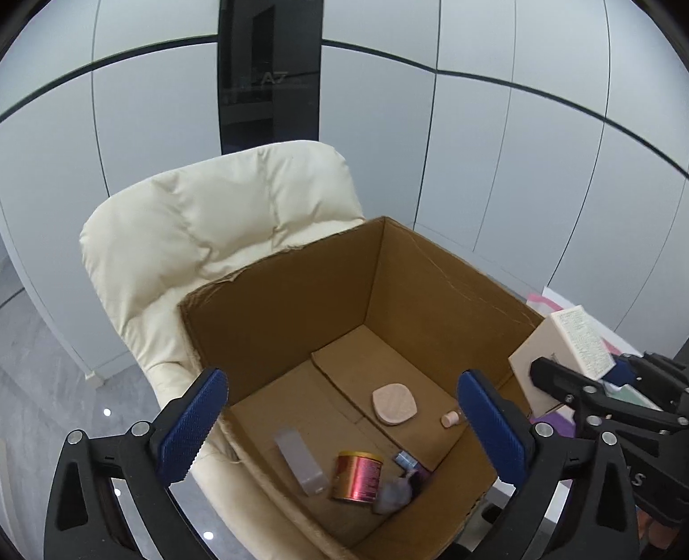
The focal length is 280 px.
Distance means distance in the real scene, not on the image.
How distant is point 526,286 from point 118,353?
1887 mm

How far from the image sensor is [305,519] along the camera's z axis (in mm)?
100

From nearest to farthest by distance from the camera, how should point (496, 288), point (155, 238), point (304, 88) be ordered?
point (496, 288)
point (155, 238)
point (304, 88)

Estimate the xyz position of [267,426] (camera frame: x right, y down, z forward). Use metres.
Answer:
(-0.106, 0.202, 0.331)

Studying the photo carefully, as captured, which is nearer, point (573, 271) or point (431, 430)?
point (431, 430)

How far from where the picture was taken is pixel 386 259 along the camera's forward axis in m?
0.40

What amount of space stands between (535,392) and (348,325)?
1.156ft

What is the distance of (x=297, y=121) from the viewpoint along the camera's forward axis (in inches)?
32.84

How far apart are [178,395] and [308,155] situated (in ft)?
1.48

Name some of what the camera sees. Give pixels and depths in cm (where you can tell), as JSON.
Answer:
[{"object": "small cork", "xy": [449, 418], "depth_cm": 33.8}, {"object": "open cardboard box", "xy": [436, 275], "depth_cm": 34.4}, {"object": "red can", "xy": [359, 477], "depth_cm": 24.7}, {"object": "clear flat case", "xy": [300, 468]}, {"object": "cream armchair", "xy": [218, 231], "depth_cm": 40.1}]

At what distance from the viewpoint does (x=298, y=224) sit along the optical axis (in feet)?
1.64

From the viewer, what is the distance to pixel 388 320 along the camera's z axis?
0.45 meters

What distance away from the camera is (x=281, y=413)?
34.9cm

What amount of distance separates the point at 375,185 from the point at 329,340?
39.70 inches

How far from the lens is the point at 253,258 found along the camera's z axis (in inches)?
18.11

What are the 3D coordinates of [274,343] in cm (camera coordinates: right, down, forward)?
(-9.1, 8.2, 34.3)

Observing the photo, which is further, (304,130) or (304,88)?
(304,130)

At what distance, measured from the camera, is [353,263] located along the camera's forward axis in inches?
14.73
